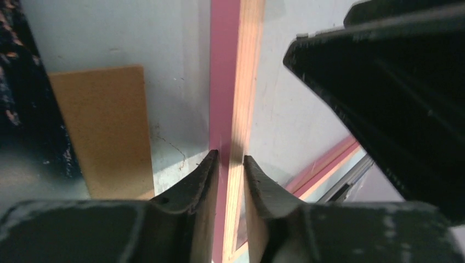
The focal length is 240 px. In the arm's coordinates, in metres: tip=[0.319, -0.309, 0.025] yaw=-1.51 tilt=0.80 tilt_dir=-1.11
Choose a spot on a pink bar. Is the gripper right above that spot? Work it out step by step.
Pink bar: at (225, 85)
Spot straight below the gripper: (231, 160)
Offset right in the picture ≈ 0.001 m
Offset up in the picture ≈ 0.049 m
Picture right, in the arm's axes = (cos(yaw), sin(yaw)) = (cos(-1.51), sin(-1.51)) = (0.061, -0.998)
Picture up, in the arm's axes = (-sin(yaw), cos(yaw)) = (0.998, 0.061)
Move = offset right × picture right + offset up × picture up = 0.001 × (0.061, -0.998) + 0.049 × (0.998, 0.061) = (0.049, 0.002) m
Target = tip + move = (0.319, -0.309) + (0.049, 0.002) = (0.368, -0.307) m
Length of the move = √(0.049² + 0.002²) = 0.049 m
Lined up (within 0.02 m)? 0.049 ≥ 0.02, so no
